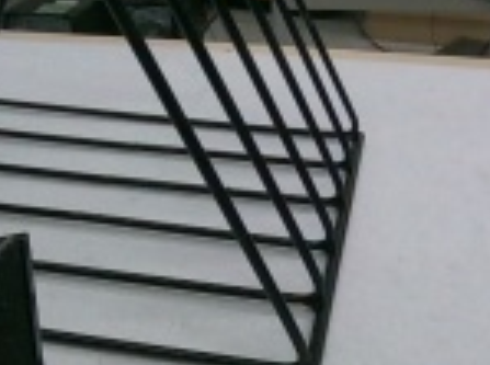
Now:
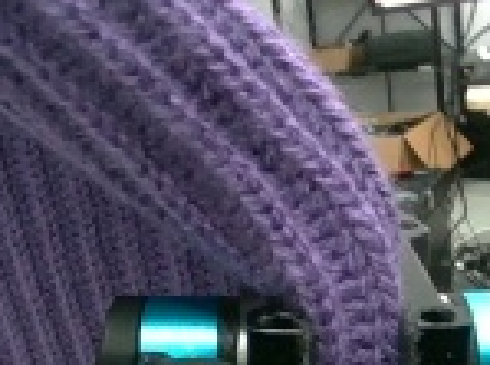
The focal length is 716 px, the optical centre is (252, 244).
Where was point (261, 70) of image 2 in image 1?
out of view
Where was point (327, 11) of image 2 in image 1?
out of view
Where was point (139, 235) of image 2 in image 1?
out of view
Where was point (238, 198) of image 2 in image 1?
out of view
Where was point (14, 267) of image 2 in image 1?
out of view
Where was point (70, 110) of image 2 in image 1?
out of view
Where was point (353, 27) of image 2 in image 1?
out of view
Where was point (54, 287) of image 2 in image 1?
out of view
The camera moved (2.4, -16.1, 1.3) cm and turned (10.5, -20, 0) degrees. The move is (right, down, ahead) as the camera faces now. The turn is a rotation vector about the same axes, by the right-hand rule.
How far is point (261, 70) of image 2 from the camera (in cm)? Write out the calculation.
Same point in image 1: out of view, so can't triangulate
Depth ≈ 8.4 cm
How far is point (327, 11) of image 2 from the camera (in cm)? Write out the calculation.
Same point in image 1: out of view, so can't triangulate
Depth ≈ 329.0 cm
